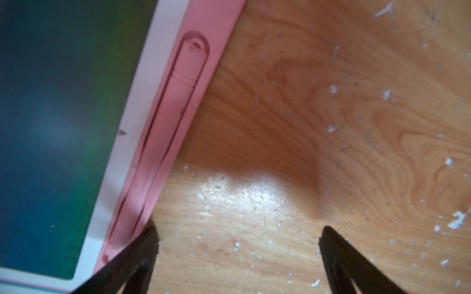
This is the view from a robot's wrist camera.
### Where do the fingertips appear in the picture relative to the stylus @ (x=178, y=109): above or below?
In the picture, the fingertips are below the stylus @ (x=178, y=109).

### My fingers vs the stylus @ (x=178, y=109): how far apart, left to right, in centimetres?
Compared with the fingertips, the stylus @ (x=178, y=109) sits off to the side by 2.4 centimetres left.

